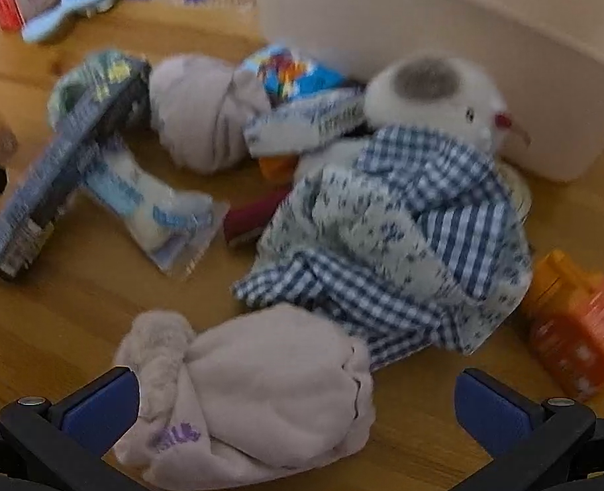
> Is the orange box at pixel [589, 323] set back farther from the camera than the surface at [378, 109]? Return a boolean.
False
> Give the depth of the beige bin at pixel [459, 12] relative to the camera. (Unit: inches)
9.6 in
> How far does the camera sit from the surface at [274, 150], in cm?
26.9 cm
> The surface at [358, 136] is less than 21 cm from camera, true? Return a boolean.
False
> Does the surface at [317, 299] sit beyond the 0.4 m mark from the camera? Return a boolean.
False
